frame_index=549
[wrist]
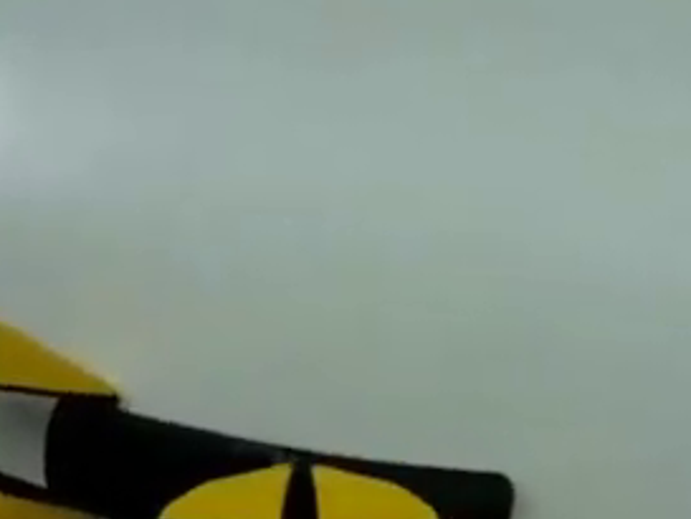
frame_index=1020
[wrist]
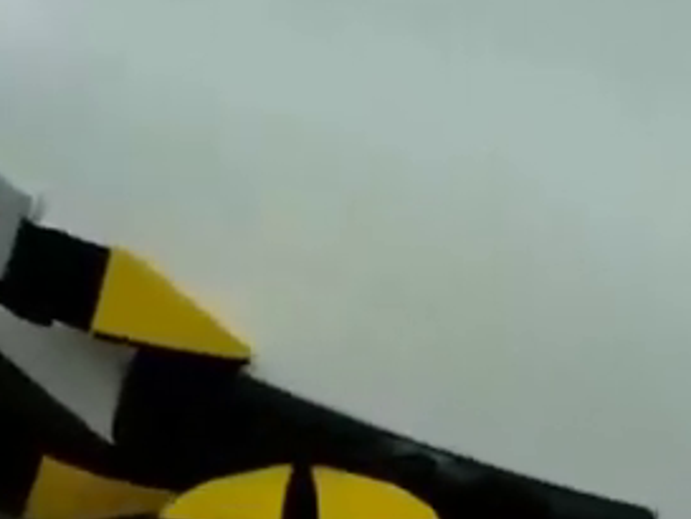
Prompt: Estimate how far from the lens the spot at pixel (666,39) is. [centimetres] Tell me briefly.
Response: Close to 15.1 centimetres.

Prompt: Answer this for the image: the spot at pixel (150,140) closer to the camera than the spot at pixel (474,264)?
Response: No

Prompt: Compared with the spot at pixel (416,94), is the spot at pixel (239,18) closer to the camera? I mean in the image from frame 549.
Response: No

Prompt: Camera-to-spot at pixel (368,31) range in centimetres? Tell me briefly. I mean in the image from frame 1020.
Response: 17.4 centimetres or so.

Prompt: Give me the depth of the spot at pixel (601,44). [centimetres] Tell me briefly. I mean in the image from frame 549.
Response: Roughly 15.2 centimetres from the viewpoint.

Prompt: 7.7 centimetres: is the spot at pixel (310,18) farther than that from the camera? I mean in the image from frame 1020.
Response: Yes

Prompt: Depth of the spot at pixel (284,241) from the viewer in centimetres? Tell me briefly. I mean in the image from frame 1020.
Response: Somewhere near 16.2 centimetres.

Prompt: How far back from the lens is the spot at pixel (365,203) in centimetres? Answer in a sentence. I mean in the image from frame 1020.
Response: It's 16.0 centimetres away.

